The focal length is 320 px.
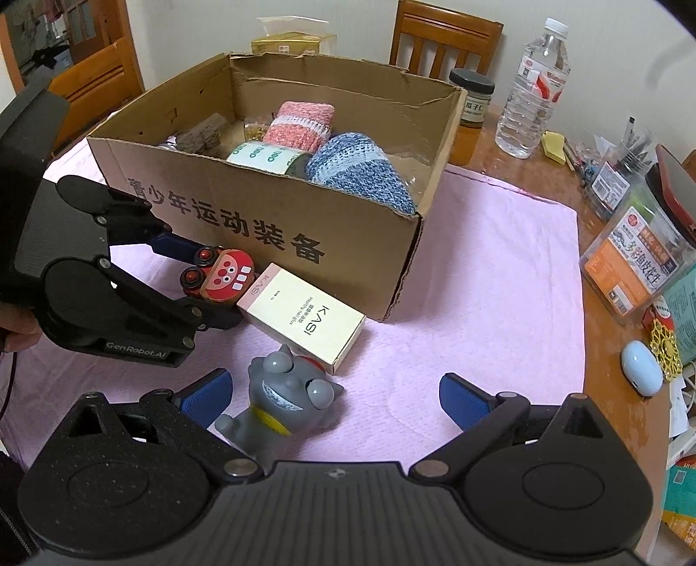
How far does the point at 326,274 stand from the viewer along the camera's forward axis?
0.211 m

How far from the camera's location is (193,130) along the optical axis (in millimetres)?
295

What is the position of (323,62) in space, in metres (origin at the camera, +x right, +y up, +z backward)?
(-0.015, 0.256, -0.283)

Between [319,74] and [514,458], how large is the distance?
377mm

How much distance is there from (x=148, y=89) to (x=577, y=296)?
2.433 metres

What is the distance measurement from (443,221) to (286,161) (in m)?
0.165

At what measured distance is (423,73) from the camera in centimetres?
99.2

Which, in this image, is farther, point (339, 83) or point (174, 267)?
point (339, 83)

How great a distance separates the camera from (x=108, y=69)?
435 millimetres

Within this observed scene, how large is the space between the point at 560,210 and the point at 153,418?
1.419ft

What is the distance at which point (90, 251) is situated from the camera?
0.133 m

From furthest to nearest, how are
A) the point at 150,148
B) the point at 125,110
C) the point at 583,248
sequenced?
the point at 583,248 > the point at 125,110 > the point at 150,148

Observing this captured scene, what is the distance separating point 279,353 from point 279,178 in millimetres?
96

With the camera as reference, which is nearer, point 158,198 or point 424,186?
point 158,198

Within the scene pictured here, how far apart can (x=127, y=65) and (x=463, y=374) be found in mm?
839

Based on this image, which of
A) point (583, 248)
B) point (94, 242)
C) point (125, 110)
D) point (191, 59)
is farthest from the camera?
point (191, 59)

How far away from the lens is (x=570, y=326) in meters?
0.237

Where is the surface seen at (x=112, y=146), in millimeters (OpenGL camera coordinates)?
(-179, 120, -190)

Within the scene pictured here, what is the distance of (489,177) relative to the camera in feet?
1.119

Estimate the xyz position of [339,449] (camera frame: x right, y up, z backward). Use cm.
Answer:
(0.1, -9.3, -18.5)

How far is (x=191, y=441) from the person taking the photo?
62 mm

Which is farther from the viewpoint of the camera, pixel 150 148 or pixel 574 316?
pixel 574 316

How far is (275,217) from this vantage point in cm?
18.5
